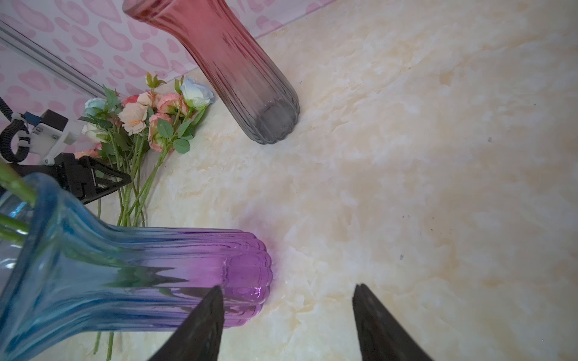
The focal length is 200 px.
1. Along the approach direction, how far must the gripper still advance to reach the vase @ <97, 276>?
Roughly 1.9 centimetres.
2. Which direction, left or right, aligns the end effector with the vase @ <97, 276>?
Left.
